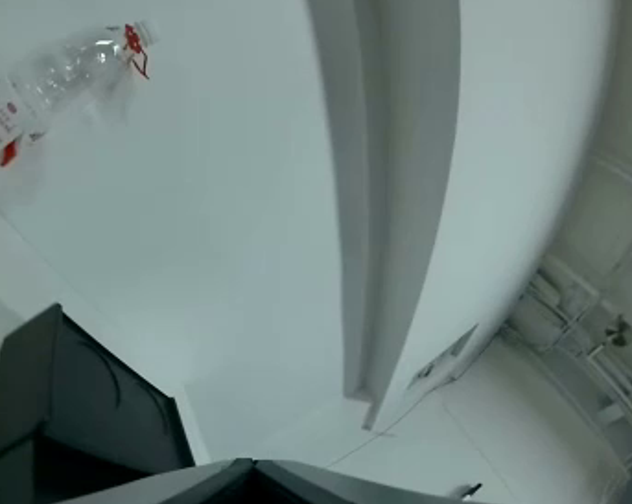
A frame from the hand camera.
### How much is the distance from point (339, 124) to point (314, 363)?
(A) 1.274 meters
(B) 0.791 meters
B

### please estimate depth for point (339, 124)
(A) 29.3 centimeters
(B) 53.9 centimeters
B

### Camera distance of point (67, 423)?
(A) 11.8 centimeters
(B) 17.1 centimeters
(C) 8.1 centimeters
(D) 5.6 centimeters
A

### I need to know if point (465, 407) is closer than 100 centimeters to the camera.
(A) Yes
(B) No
B

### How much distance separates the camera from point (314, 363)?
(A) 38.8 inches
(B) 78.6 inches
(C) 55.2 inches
A

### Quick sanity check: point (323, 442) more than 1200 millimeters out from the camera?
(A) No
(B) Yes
B

